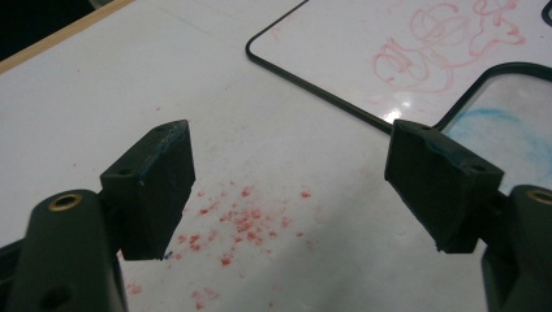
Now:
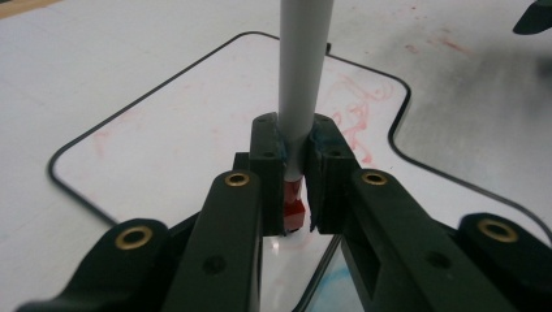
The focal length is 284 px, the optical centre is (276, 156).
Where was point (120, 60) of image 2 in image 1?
out of view
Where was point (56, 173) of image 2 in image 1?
[251, 52]
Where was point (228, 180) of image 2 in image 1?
on the gripper
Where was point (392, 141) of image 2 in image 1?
[547, 15]
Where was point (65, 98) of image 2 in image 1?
[245, 10]
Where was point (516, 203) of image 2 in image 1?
out of view
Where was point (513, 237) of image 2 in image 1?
on the gripper
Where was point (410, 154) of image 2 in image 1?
out of view
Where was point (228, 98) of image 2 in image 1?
out of view
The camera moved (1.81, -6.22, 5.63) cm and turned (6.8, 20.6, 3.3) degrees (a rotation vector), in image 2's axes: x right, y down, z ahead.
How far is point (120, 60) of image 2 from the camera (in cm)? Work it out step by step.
In image 1: out of view, so can't triangulate
Estimated depth ≈ 23.6 cm
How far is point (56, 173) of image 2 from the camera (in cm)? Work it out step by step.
In image 1: (251, 52)
Lens distortion: small
Without the rotation = (251, 52) rotated by (-6.8, -20.6, -3.3) degrees = (137, 85)
Disparity in y = 85 - 173 = -88 px
Pixels from centre = 85 - 156 = -71 px
Depth = (focal length · move down - pixels from centre · move ahead) / disparity = (284 · (-6.22) - (-71) · 5.63) / (-88) = (-1766.48 - (-399.73)) / (-88) = -1366.75 / (-88) = 15.5 cm
